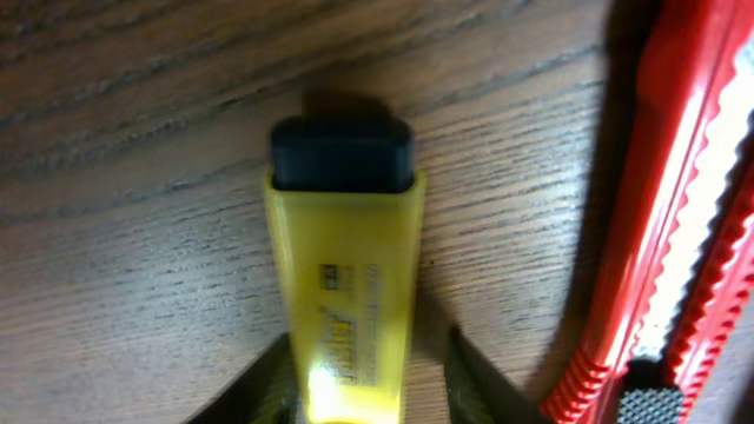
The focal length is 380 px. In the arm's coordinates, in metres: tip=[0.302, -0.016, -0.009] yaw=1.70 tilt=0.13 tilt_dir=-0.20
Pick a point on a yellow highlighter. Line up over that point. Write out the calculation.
Yellow highlighter: pixel (344, 186)
Spot straight below the gripper: (372, 350)
Offset right in the picture ≈ -0.004 m
Offset up in the picture ≈ 0.052 m
Picture right, in the arm's axes = (cos(yaw), sin(yaw)) = (cos(1.70), sin(1.70)) = (-0.129, 0.992)
Picture up, in the arm's axes = (-sin(yaw), cos(yaw)) = (-0.992, -0.129)
Move = offset right × picture right + offset up × picture up = -0.004 × (-0.129, 0.992) + 0.052 × (-0.992, -0.129) = (-0.051, -0.011) m
New position = tip + move = (0.302, -0.016) + (-0.051, -0.011) = (0.251, -0.027) m
Distance to move = √((-0.051)² + (-0.011)²) = 0.052 m
Lined up before moving (within 0.02 m)? 0.052 ≥ 0.02, so no
